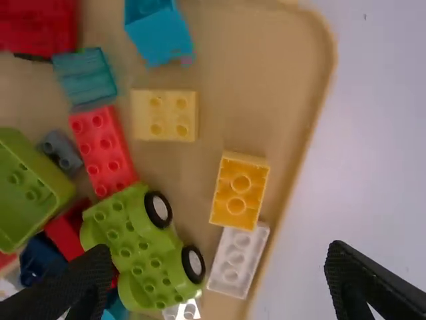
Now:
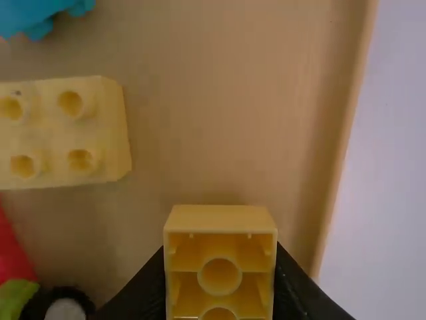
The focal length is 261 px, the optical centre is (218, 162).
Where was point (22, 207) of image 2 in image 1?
[140, 150]
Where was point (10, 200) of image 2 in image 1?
[135, 145]
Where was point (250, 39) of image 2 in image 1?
[271, 79]
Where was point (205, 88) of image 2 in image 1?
[244, 101]
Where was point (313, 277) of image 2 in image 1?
[287, 212]
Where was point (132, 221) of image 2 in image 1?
[195, 165]
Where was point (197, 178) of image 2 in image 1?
[232, 147]
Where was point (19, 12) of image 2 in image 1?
[164, 59]
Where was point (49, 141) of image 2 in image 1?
[168, 120]
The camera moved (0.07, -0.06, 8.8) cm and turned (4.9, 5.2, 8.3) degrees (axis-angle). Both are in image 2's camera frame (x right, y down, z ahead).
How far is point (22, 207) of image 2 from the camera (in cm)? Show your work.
Same point in image 1: (140, 150)
Lens distortion: small
With the camera's turn undone = (140, 150) rotated by (-4.9, -5.2, -8.3) degrees = (114, 186)
Shift in x = 114 - 22 = 92 px
Pixels from centre = 114 - 218 = -104 px
Depth = (focal length * move right - pixels from centre * move ahead) / shift = (261 * 0.07 - (-104) * 8.8) / 92 = (18.27 - (-915.2)) / 92 = 933.47 / 92 = 10.1 cm
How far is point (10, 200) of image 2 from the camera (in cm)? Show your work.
Same point in image 1: (135, 145)
Lens distortion: small
With the camera's turn undone = (135, 145) rotated by (-4.9, -5.2, -8.3) degrees = (108, 181)
Shift in x = 108 - 10 = 98 px
Pixels from centre = 108 - 218 = -110 px
Depth = (focal length * move right - pixels from centre * move ahead) / shift = (261 * 0.07 - (-110) * 8.8) / 98 = (18.27 - (-968)) / 98 = 986.27 / 98 = 10.1 cm
